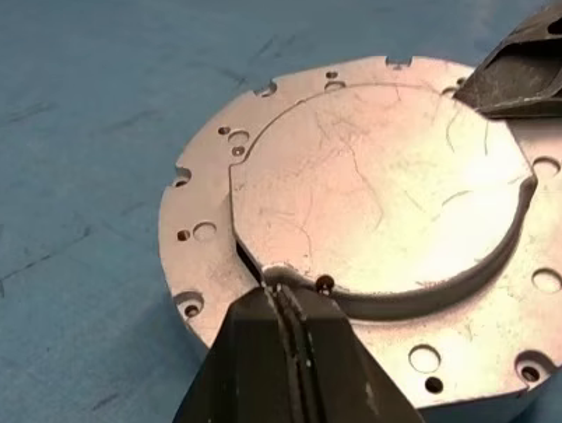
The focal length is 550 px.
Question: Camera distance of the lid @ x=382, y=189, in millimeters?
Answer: I'd estimate 119 mm.

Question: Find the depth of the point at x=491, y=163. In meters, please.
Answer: Around 0.123 m.

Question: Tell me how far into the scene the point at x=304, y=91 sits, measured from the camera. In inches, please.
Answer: About 6.0 in from the camera.

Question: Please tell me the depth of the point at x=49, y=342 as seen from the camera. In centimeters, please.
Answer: Around 13.4 cm.

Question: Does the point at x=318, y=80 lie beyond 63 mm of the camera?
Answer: Yep.

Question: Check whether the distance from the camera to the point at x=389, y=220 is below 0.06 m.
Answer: Nope.

